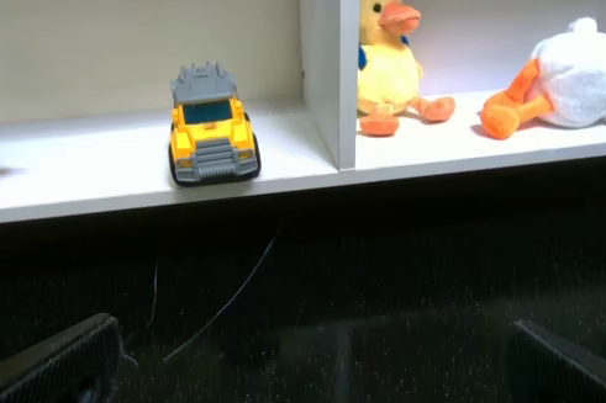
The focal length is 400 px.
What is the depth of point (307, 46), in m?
0.374
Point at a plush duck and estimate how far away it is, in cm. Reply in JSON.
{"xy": [389, 61], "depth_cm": 34.5}
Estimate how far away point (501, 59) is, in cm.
41.9
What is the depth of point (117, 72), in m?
0.414
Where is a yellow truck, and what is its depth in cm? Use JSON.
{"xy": [212, 127], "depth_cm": 27.2}
